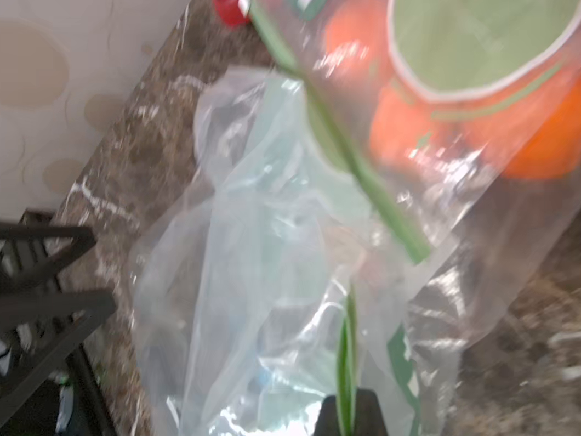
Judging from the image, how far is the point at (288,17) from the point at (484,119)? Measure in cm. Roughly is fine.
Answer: 16 centimetres.
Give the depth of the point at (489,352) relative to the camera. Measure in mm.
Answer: 208 millimetres.
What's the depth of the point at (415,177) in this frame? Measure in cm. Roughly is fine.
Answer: 21 centimetres.
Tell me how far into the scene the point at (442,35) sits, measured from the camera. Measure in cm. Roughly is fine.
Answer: 18 centimetres.
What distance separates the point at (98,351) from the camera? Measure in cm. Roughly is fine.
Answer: 44 centimetres.
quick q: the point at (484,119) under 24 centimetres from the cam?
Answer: Yes.
